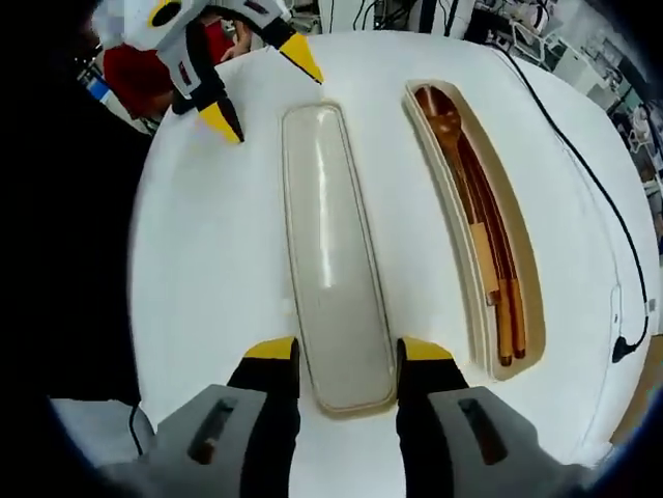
What's the straight distance from point [211, 245] over to the wooden spoon at [448, 125]? I need it in cm. Just the number.
Answer: 20.7
Point [359, 255]: more than 21 cm from the lens or not?
Answer: No
Depth ordering question: point [193, 326] in front of the beige cutlery case at [530, 259] relative to the camera?
Answer: No
